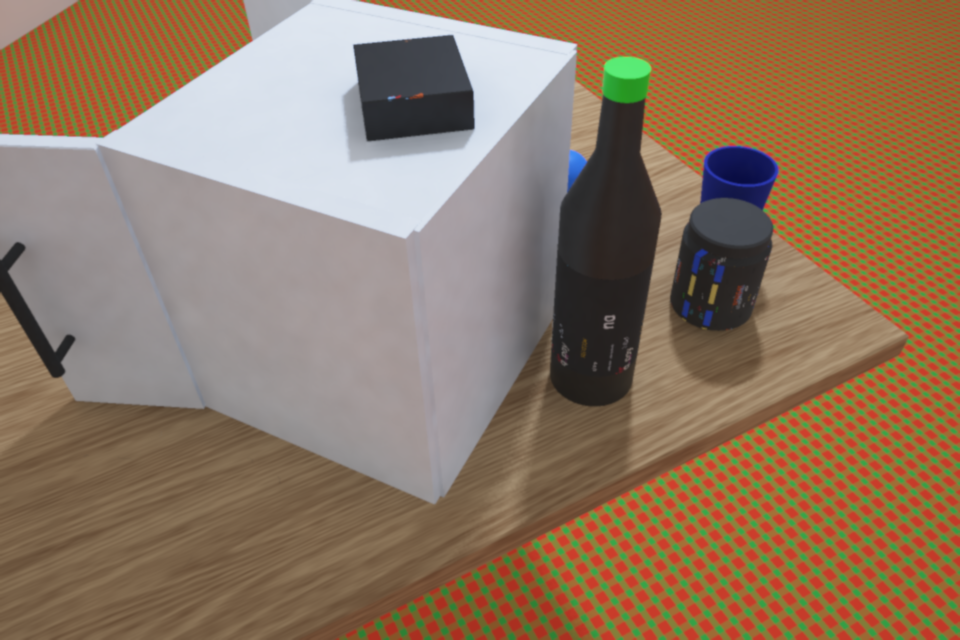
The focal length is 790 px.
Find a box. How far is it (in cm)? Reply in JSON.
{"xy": [413, 87], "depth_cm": 50.4}
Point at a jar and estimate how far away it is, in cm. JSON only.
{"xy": [721, 263], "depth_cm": 69.8}
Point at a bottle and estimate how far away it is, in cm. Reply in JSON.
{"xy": [606, 250], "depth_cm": 57.2}
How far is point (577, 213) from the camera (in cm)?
57.3
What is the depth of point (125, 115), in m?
2.70
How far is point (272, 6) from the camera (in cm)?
73.0
